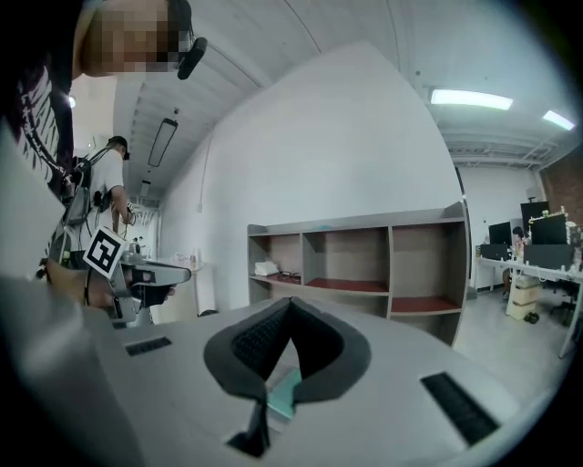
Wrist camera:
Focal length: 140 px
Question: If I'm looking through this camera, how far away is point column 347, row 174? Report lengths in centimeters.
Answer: 56.3 cm

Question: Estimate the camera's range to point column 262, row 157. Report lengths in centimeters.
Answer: 85.8 cm

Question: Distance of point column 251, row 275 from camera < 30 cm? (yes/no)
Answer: no

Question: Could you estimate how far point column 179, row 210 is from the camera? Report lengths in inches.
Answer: 73.0 in

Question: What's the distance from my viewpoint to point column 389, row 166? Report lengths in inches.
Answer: 18.4 in

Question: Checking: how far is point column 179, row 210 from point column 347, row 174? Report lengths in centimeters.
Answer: 241.7 cm

